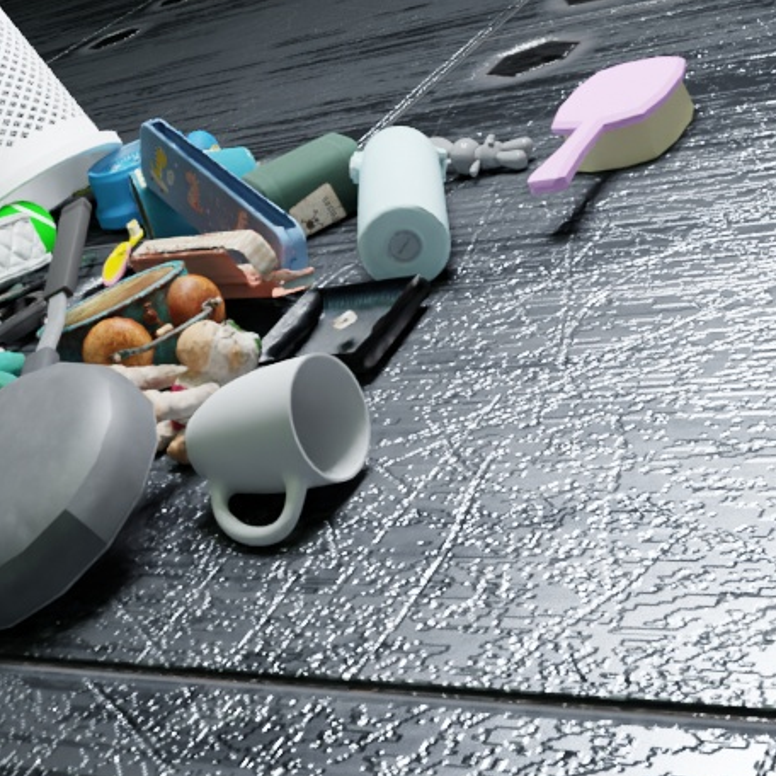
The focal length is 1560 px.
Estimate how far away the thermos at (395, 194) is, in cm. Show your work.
Edges: (393, 125), (406, 277)
Real span across the line of sight ≈ 11.5 cm
Apparent span = sqrt((406 - 393)^2 + (277 - 125)^2) = 153 px
Distance = focal length * real span / apparent span = 1560 * 11.5 / 153 = 117.3 cm
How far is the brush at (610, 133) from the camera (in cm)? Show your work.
Edges: (534, 171), (692, 119)
Real span across the line of sight ≈ 12.5 cm
Apparent span = sqrt((692 - 534)^2 + (171 - 119)^2) = 166 px
Distance = focal length * real span / apparent span = 1560 * 12.5 / 166 = 117.5 cm
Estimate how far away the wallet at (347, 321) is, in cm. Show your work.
Edges: (264, 338), (413, 322)
Real span across the line of sight ≈ 9.9 cm
Apparent span = sqrt((413 - 264)^2 + (338 - 322)^2) = 150 px
Distance = focal length * real span / apparent span = 1560 * 9.9 / 150 = 103.0 cm
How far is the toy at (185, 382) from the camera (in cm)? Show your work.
Edges: (152, 405), (258, 342)
Real span across the line of sight ≈ 7.8 cm
Apparent span = sqrt((258 - 152)^2 + (405 - 342)^2) = 123 px
Distance = focal length * real span / apparent span = 1560 * 7.8 / 123 = 98.9 cm
